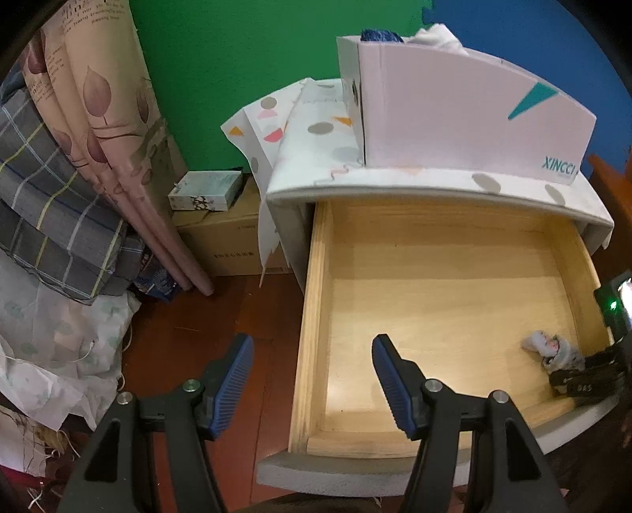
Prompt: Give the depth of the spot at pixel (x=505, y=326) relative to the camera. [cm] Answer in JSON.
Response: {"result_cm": 23.5}

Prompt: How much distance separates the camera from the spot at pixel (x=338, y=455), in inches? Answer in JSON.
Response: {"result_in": 5.6}

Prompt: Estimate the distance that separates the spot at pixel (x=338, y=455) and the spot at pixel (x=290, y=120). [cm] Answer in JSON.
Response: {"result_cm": 38.2}

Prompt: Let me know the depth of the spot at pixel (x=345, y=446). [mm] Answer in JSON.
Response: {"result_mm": 147}

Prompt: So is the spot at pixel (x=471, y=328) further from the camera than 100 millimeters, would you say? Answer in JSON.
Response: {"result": true}

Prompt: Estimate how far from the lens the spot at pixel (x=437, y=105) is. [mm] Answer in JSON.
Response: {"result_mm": 143}

